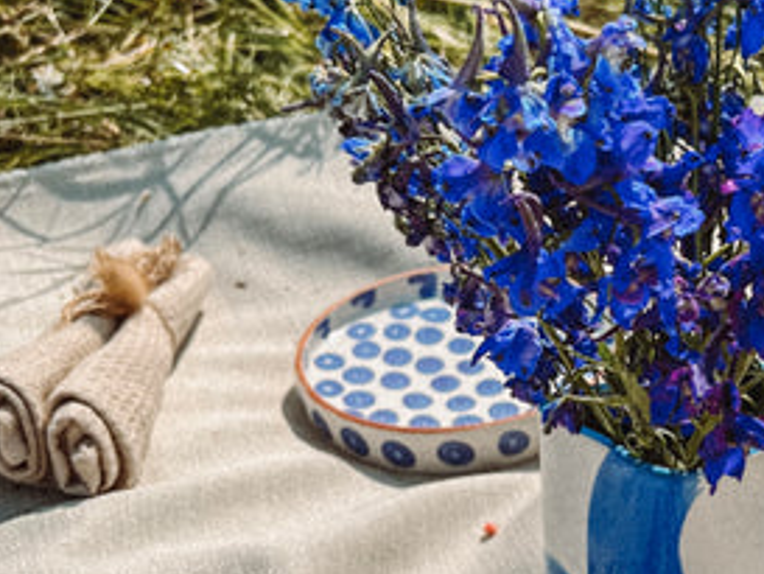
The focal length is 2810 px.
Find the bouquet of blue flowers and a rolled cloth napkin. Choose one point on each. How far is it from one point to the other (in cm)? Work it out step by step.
Bouquet of blue flowers: at (740, 158), depth ≈ 121.3 cm
Rolled cloth napkin: at (124, 382), depth ≈ 171.1 cm
Difference in the image plane ≈ 38.3 cm
Depth difference = 171.1 - 121.3 = 49.8 cm
Straight-line distance = √(difference in the image plane² + depth difference²) = √(38.3² + 49.8²) = 62.8 cm
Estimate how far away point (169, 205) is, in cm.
201.6
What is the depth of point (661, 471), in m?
1.294
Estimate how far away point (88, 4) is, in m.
2.421
